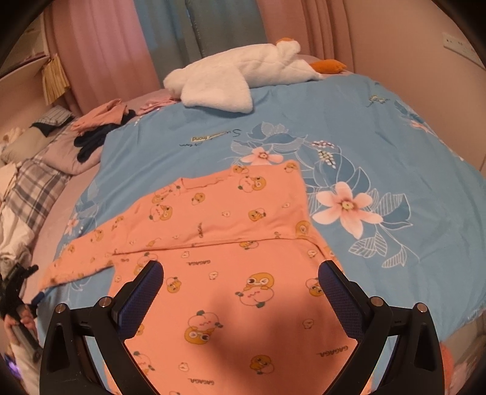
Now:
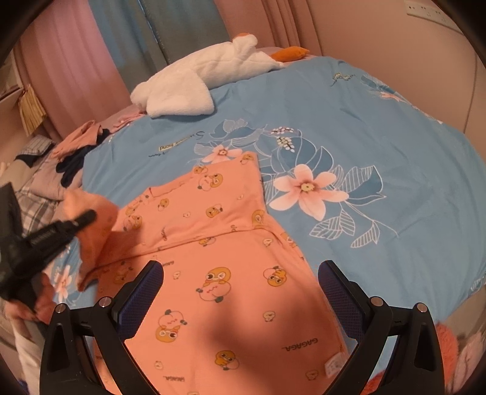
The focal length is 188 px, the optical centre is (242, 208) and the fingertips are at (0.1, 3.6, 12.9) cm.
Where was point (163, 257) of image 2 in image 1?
[197, 255]
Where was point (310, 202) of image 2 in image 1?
[350, 220]
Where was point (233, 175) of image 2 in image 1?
[277, 181]
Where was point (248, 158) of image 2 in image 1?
[293, 167]
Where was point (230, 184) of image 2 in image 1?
[274, 190]
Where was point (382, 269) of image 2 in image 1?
[405, 289]
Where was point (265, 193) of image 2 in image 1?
[308, 204]
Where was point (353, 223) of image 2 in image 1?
[386, 245]
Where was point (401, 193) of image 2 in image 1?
[425, 223]
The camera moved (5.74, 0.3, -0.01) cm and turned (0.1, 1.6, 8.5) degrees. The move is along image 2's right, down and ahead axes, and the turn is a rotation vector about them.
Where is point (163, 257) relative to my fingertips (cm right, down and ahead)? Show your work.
Same point in image 1: (197, 255)
Lens distortion: too large to triangulate
Depth ≈ 25.7 cm
Right of the camera ≈ -11.8 cm
Down from the camera ≈ 7.3 cm
Offset = (right, down, depth) − fingertips = (-11.8, 7.3, 25.7) − (0.1, 3.6, 12.9) = (-11.9, 3.7, 12.8) cm
Would closing now pinch that exact spot? no
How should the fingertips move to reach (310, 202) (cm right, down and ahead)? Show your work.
Same point in image 1: (350, 220)
Lens distortion: too large to triangulate
Depth ≈ 24.3 cm
Right of the camera ≈ 9.2 cm
Down from the camera ≈ -0.8 cm
Offset = (right, down, depth) − fingertips = (9.2, -0.8, 24.3) − (0.1, 3.6, 12.9) = (9.1, -4.4, 11.4) cm
Would closing now pinch that exact spot? no
